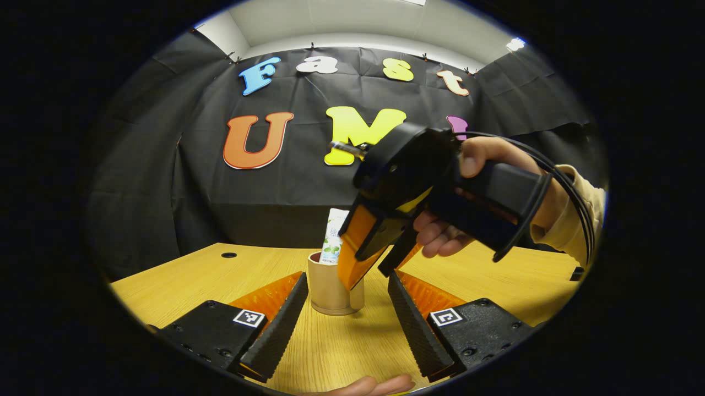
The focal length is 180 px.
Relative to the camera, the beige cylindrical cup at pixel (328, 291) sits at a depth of 21.0 cm.
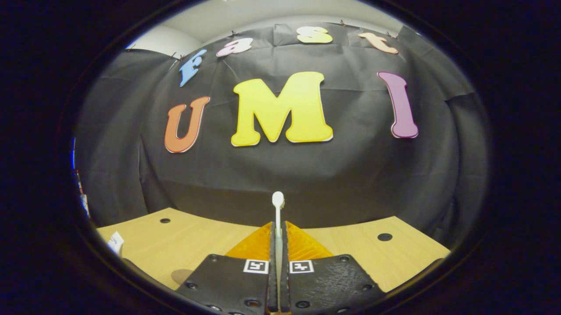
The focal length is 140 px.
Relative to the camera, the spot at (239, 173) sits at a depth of 47.6 cm.
